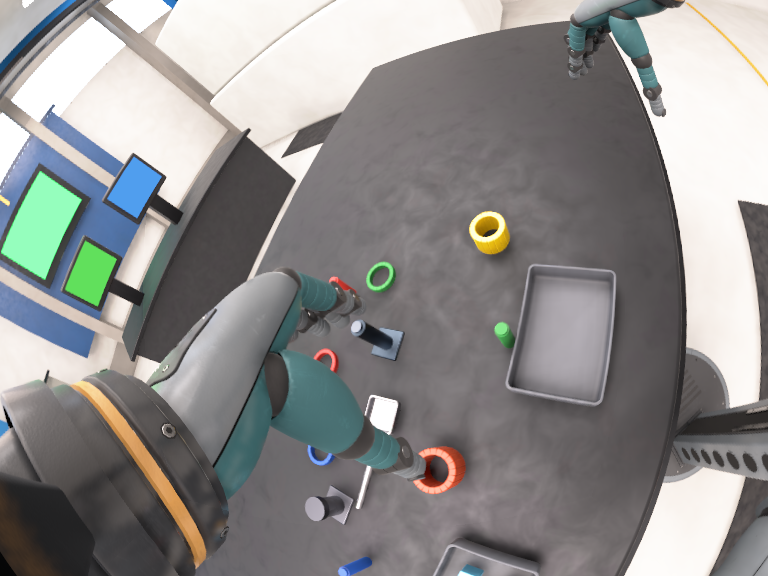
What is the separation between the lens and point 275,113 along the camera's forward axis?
3.343 m

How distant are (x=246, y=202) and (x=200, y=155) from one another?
3262mm

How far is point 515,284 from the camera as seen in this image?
442mm

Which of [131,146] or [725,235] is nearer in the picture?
[725,235]

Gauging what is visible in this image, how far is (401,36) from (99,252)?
3.051 m

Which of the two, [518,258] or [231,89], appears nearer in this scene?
[518,258]

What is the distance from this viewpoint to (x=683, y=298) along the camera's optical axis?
0.316m

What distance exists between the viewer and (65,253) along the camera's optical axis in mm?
2668

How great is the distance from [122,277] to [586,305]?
5.503m

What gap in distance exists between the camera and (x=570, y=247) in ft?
1.356

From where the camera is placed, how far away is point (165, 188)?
4.056 meters

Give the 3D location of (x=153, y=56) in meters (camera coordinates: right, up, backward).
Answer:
(-3.842, 3.859, -3.033)

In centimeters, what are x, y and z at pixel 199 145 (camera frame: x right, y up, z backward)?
(-330.1, 254.9, -440.3)

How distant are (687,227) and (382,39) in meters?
2.627

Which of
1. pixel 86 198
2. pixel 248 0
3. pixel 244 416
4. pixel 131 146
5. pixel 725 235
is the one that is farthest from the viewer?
pixel 131 146

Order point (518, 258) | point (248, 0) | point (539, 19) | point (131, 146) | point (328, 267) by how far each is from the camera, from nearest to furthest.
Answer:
point (518, 258)
point (328, 267)
point (248, 0)
point (539, 19)
point (131, 146)

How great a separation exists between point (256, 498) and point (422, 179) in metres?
0.798

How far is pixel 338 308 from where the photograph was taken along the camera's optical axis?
0.187m

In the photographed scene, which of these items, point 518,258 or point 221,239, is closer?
point 518,258

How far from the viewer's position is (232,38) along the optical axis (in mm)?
2318

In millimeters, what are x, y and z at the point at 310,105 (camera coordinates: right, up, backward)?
(-860, 2136, -3094)

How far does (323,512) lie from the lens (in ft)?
1.230

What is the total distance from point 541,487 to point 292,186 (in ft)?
10.114
